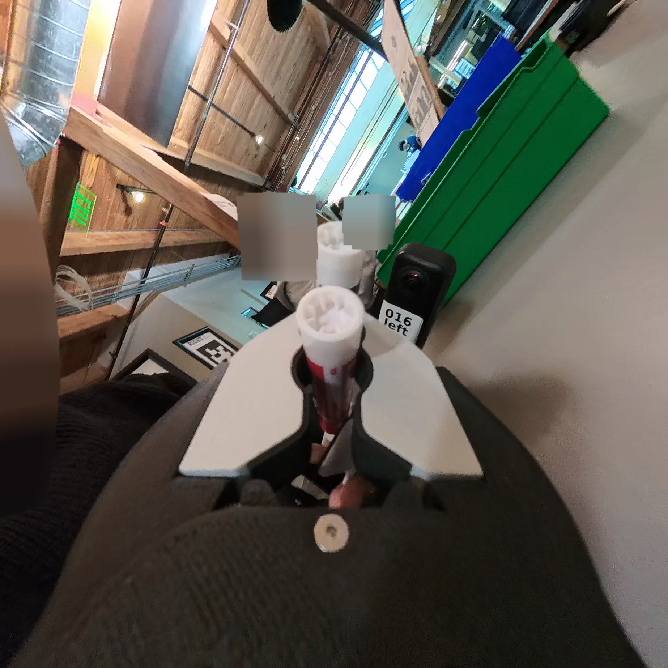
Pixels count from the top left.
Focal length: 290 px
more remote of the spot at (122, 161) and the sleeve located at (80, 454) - the spot at (122, 161)
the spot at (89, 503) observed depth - 23.7 centimetres
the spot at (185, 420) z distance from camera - 7.5 centimetres
